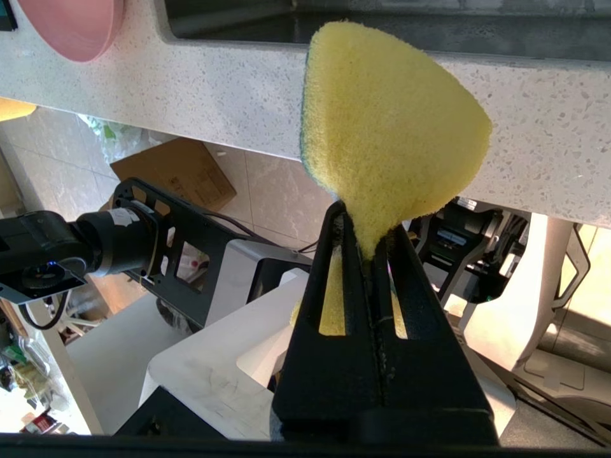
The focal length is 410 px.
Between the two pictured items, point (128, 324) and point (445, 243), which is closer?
point (445, 243)

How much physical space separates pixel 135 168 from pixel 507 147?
1.43 meters

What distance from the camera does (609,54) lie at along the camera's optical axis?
0.830 feet

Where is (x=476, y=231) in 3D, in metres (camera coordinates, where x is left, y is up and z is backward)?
(-0.433, -0.006, -1.021)

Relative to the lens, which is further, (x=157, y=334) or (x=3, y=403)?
(x=157, y=334)

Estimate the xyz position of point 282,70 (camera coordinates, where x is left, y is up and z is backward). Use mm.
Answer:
(20, 136, -355)

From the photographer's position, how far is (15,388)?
1.47 metres

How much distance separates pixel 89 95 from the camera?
540 millimetres

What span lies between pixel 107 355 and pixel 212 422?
69.57 inches

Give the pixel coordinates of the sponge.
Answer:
(384, 121)

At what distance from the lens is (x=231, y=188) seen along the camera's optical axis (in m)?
1.78

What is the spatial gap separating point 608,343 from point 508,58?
1.20 metres

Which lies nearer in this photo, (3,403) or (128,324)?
(3,403)

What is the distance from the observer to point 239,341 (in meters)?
0.34

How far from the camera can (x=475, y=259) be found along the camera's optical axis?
1019mm

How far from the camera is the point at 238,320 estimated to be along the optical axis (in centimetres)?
36.2

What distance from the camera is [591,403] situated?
39.30 inches

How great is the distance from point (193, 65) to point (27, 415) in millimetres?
1641
